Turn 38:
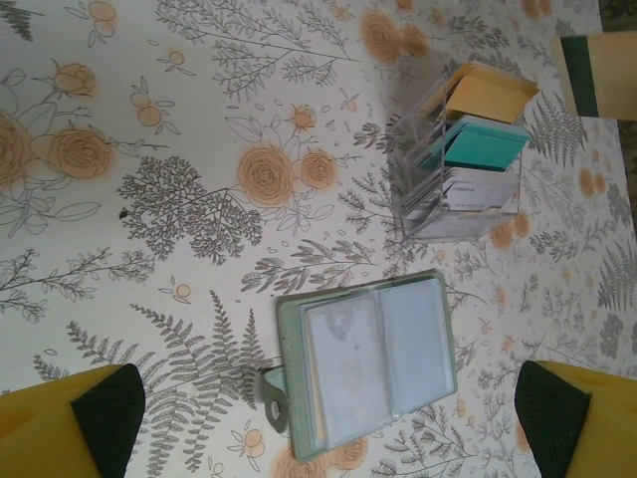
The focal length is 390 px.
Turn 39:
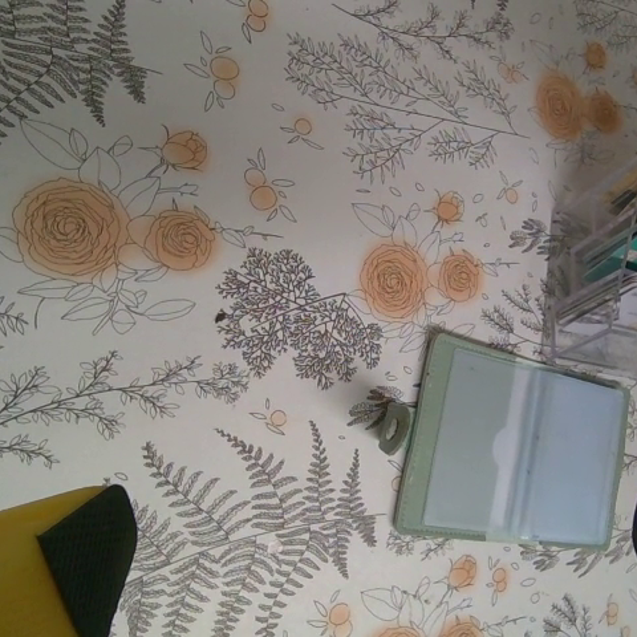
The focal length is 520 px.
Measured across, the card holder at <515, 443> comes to 4.0 inches.
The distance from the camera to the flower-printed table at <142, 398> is 8.4 inches.
